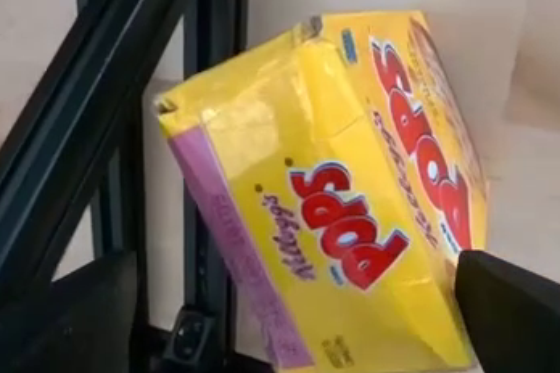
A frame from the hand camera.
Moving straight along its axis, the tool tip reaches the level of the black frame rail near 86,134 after 40 millimeters.
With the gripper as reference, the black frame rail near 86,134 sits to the left.
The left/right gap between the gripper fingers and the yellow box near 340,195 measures 6 millimeters right.
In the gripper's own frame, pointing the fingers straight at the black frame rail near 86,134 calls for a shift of 56 millimeters left and 20 millimeters up.
